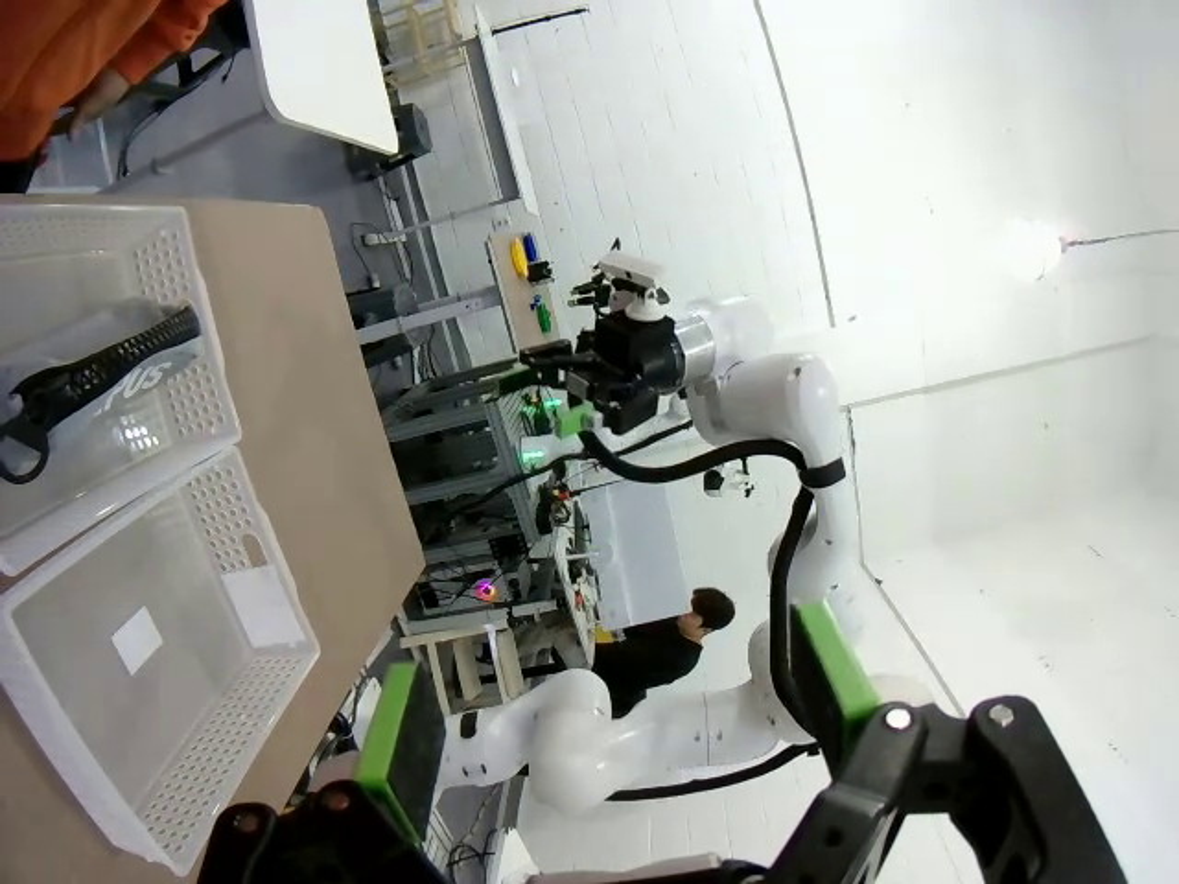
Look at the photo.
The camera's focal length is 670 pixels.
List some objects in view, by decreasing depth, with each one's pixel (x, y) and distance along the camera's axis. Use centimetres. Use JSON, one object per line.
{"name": "white table", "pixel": [581, 597], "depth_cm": 262.2}
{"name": "white table", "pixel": [636, 562], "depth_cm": 249.3}
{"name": "white table", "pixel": [509, 293], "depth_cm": 226.3}
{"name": "white table", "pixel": [317, 61], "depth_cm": 94.3}
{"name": "white plastic basket", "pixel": [153, 656], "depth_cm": 43.8}
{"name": "white plastic basket", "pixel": [59, 266], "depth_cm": 39.2}
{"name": "black strap in plastic bag", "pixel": [48, 396], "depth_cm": 30.5}

